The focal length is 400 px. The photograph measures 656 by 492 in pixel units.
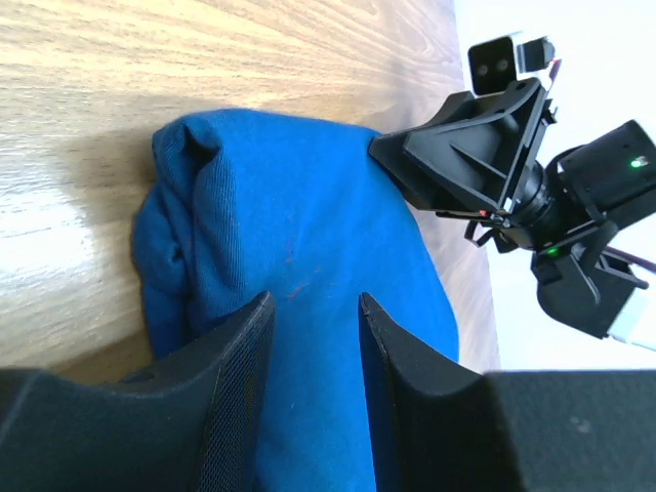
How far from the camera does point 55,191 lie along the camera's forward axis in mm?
106

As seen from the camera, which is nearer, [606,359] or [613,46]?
[613,46]

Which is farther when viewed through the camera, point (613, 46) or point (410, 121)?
point (613, 46)

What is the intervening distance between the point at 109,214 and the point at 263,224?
0.05 m

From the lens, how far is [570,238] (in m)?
0.33

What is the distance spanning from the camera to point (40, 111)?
0.10 m

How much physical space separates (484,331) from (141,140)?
57.4 cm

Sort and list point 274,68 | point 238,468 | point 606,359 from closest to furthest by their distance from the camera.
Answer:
point 238,468
point 274,68
point 606,359

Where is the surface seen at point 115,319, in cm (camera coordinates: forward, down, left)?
(11.7, 2.0, 6.3)

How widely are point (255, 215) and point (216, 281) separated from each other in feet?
0.09

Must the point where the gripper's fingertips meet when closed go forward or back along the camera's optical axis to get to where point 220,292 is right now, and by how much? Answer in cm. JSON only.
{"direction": "back", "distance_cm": 2.5}

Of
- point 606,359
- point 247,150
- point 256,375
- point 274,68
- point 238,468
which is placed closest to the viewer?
point 238,468

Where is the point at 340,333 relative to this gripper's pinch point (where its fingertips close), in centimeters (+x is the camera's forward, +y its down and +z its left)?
(2.8, 1.8, -1.1)

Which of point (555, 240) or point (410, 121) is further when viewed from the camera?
point (410, 121)

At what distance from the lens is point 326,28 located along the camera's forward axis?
243 millimetres

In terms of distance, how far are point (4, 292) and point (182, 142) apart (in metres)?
0.06

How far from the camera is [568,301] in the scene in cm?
32.6

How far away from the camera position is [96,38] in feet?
0.39

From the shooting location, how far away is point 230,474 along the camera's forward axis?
0.280ft

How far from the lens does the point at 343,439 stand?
162 millimetres

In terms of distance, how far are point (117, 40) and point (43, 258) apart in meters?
0.07

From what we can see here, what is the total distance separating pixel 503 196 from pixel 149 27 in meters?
0.22

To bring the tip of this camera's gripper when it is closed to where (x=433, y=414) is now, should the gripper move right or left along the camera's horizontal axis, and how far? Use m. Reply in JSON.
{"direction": "right", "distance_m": 0.018}

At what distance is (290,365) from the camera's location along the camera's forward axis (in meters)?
0.15

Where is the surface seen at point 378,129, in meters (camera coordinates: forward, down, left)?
(0.302, -0.091, -0.036)

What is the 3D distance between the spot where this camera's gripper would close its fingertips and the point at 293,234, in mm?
30

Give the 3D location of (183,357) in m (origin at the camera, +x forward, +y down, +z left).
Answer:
(0.087, 0.023, 0.032)
